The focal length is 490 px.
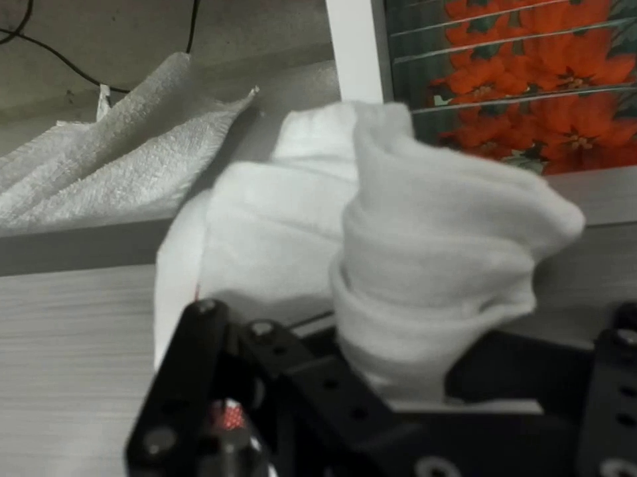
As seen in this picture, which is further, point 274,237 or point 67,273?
point 67,273

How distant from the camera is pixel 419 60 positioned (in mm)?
279

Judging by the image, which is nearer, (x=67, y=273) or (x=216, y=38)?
(x=67, y=273)

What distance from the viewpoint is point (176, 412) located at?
0.090m

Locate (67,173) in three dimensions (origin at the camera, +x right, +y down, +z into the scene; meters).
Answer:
(-0.184, -0.047, 0.351)

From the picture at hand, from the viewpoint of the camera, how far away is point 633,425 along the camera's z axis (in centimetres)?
8.4

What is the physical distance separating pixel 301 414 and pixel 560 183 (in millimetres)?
117

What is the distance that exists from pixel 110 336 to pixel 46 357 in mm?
34

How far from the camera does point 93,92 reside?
111.5 cm

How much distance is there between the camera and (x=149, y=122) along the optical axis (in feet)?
1.497

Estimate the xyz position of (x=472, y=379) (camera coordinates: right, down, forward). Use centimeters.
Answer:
(3.5, 3.2, 11.2)

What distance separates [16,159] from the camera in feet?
1.679

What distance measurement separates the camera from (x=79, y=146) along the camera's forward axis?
1.243ft

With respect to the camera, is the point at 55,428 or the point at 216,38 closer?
the point at 55,428

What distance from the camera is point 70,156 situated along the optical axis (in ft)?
1.194

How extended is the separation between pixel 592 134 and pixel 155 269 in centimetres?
24.5

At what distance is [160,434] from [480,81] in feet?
0.851

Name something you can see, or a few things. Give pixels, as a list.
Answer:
- towel (434,252)
